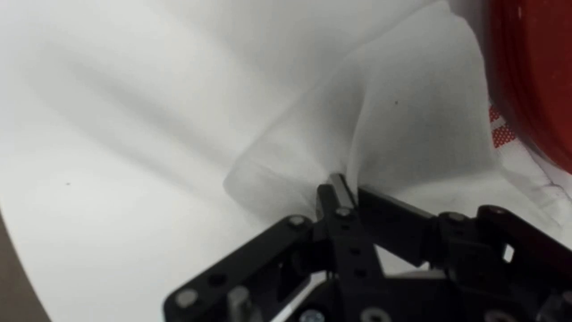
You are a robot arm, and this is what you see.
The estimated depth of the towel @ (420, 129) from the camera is 6.5 inches.
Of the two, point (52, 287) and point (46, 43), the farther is point (52, 287).
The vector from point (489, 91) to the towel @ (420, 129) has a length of 1.8 inches.
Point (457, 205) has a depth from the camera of 6.8 inches.
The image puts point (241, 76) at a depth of 6.7 inches.
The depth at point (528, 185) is 7.4 inches.
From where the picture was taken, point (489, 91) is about 6.8 inches away.
